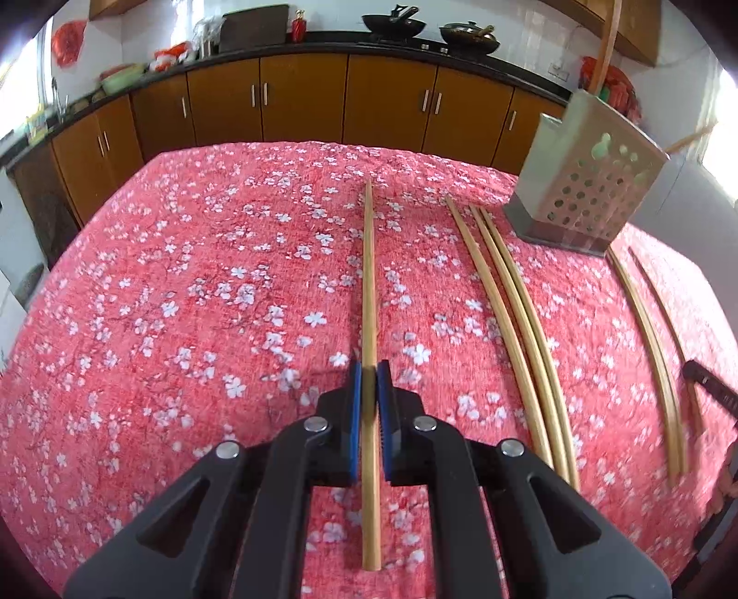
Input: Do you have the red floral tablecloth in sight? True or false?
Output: True
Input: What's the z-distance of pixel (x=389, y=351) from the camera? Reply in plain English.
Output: Somewhere near 14.1 cm.
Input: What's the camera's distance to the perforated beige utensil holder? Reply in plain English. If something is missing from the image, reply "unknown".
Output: I'd estimate 16.4 cm.
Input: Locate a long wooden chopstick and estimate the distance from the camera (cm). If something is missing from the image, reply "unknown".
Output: (x=369, y=276), 16.6 cm
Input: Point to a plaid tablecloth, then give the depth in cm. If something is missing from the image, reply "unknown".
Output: unknown
